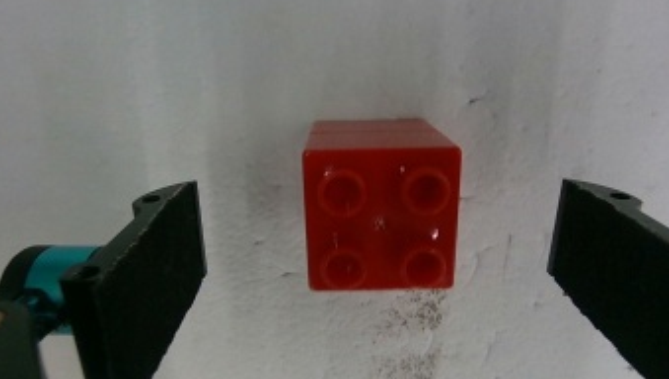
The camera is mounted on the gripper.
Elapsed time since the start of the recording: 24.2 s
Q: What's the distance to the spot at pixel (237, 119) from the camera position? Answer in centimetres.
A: The picture puts the spot at pixel (237, 119) at a depth of 12.2 cm.
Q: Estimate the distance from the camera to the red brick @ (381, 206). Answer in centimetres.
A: Along the camera's viewing axis, the red brick @ (381, 206) is 8.7 cm out.
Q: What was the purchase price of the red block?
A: The price of the red block cannot be determined from the photo.
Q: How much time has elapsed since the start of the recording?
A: 24.2 s
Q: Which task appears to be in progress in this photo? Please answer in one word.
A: Grasping
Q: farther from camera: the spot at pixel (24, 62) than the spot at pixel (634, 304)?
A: Yes.
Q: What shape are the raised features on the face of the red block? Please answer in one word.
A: Circular
